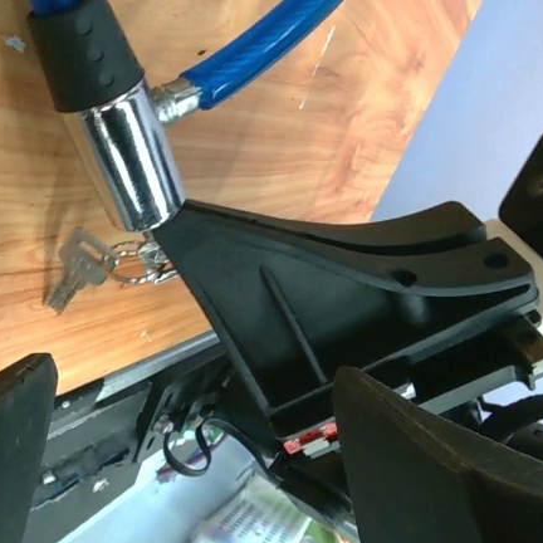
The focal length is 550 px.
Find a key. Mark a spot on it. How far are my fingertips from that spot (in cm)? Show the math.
Where the fingertips would meet: at (191, 374), depth ≈ 14.9 cm
Key: at (89, 258), depth ≈ 20.6 cm
Ahead = object depth − fingertip depth = 20.6 − 14.9 = 5.7 cm
Right of the fingertips ≈ -3.9 cm
Down from the fingertips ≈ -3.7 cm
Straight-line distance = √(ahead² + right² + down²) = √(5.7² + (-3.9)² + (-3.7)²) = 7.8 cm
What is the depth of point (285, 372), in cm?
19.2
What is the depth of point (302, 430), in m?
0.19
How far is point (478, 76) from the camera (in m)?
0.56
